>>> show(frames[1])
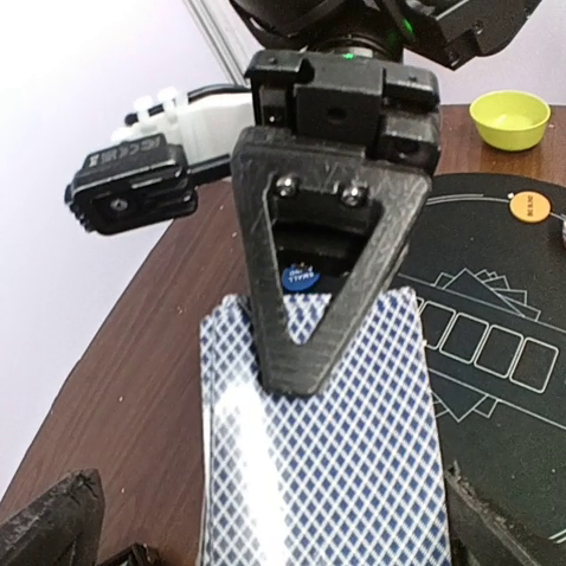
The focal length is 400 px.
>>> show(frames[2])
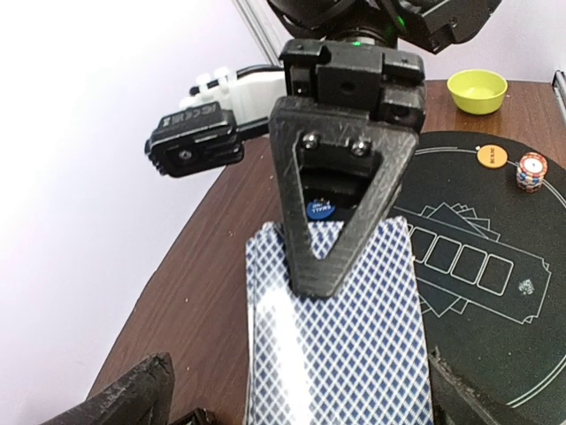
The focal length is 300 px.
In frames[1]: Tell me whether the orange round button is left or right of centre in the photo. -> right
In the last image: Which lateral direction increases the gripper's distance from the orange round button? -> left
